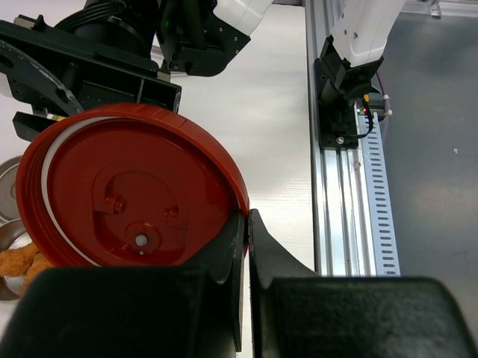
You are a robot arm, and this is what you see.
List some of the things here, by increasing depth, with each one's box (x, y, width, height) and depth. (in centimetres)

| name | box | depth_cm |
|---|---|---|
| fried chicken piece | [19, 252, 35, 44] | 38.9 |
| fried chicken piece | [0, 242, 39, 35] | 39.3 |
| metal bowl | [0, 219, 31, 82] | 42.3 |
| round metal lid | [0, 157, 21, 66] | 44.6 |

